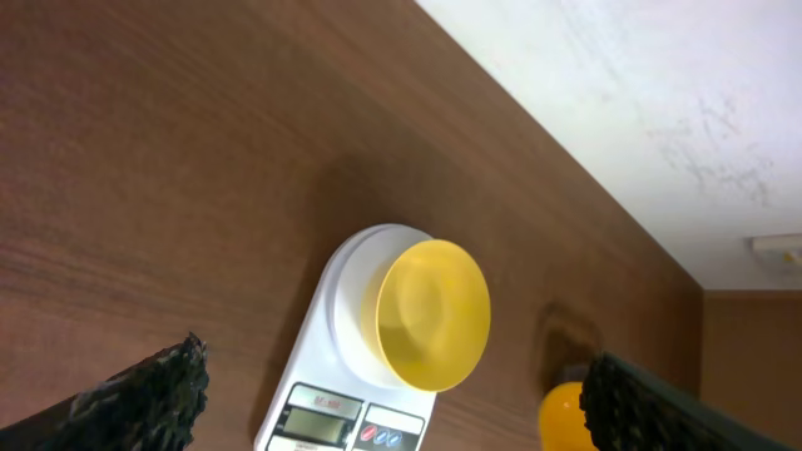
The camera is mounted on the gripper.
Query: How much does the wrist need to advance for the fingertips to be even with the scale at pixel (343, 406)?
A: 16.7 cm
B: 7.9 cm
Result: A
Query: my fingertips and the bright-yellow scoop at pixel (427, 313), less than 70 cm apart?
A: No
B: Yes
Result: B
Query: hmm, the scale... left of my hand or right?
A: right
B: left
Result: B
Query: In the wrist camera's image, what's the vertical gap between the scale and the gripper's pointing direction?
A: down: 21.1 cm
B: up: 21.1 cm
Result: A
